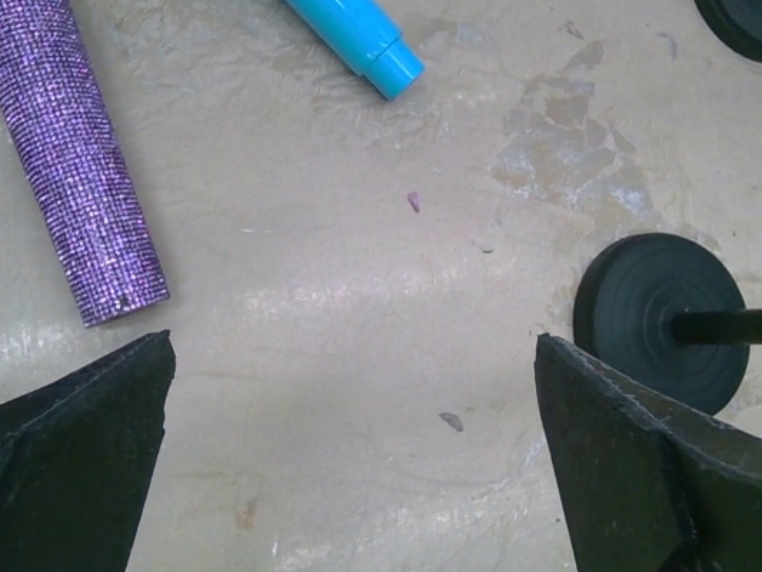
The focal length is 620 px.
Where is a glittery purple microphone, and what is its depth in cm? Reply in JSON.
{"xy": [49, 110], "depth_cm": 24.3}
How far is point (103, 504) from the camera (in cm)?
10.9
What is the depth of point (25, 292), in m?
0.265
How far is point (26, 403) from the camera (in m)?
0.097
